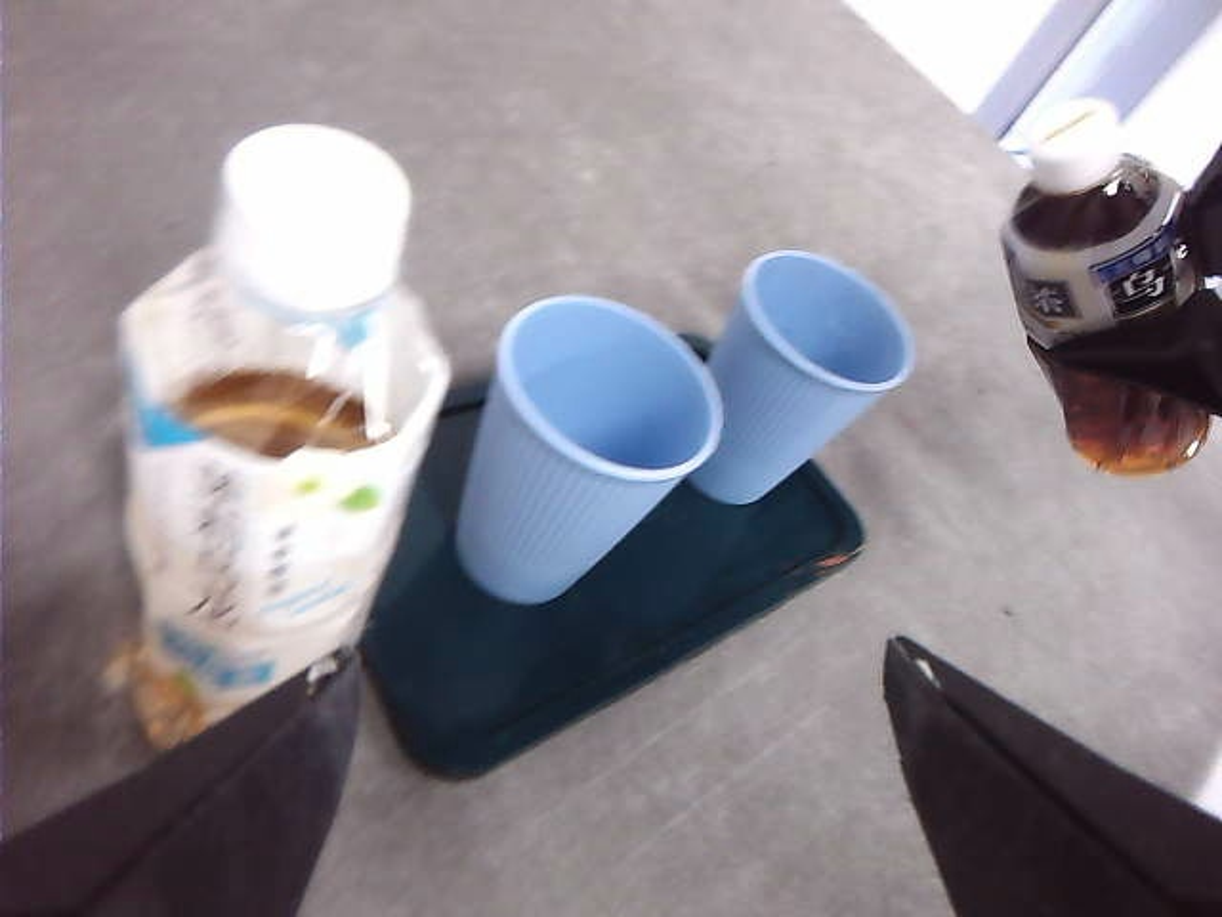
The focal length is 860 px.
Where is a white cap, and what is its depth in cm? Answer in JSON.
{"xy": [316, 201], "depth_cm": 15.2}
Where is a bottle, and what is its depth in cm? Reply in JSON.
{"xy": [287, 367], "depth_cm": 16.7}
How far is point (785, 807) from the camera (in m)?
0.355
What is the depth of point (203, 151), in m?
0.454
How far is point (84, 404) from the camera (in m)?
0.342
